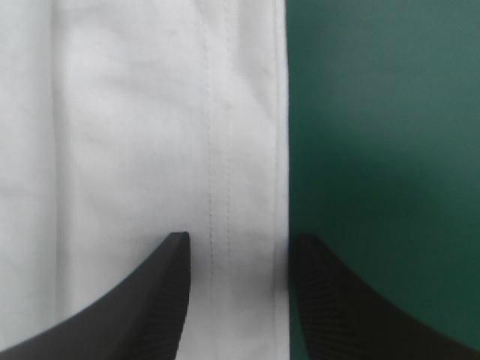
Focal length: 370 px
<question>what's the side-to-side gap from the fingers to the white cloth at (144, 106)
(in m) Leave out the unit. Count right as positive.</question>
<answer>-0.030</answer>
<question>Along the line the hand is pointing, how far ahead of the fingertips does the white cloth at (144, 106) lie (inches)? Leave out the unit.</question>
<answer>0.3</answer>
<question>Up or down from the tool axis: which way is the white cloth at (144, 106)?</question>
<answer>up</answer>
